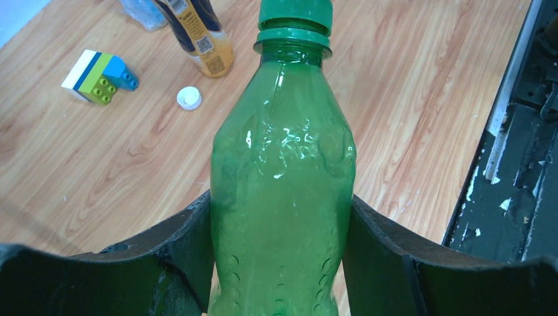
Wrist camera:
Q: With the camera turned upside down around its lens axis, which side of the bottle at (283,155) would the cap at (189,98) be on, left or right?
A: right
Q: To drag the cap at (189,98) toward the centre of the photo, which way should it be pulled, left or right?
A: right
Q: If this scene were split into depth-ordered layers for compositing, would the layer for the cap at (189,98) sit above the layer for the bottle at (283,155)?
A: no
